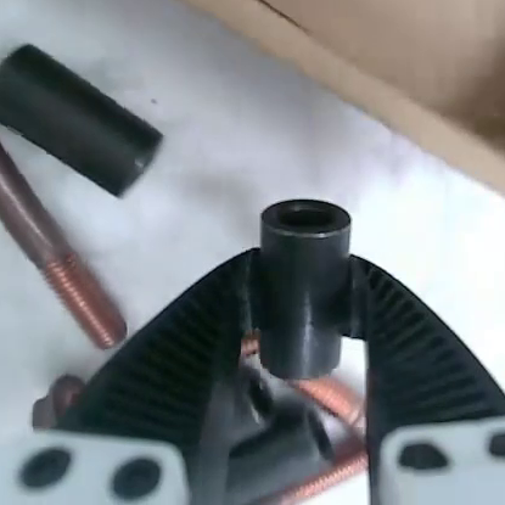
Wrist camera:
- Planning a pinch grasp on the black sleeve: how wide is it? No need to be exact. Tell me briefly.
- Maybe 2 centimetres.
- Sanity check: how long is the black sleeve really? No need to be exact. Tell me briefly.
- Best guess, 4 centimetres.
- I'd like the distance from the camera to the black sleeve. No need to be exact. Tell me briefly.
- Its depth is about 11 centimetres.
